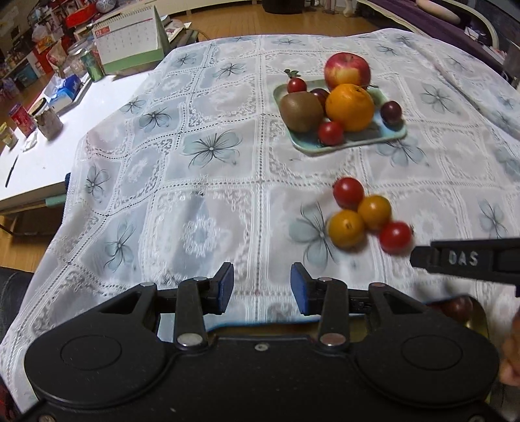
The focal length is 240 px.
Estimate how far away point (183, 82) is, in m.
0.443
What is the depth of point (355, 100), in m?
0.270
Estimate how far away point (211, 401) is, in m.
0.039
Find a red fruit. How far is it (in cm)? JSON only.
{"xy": [347, 189], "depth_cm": 25.1}
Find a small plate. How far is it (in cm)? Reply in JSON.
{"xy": [305, 142], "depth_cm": 31.1}
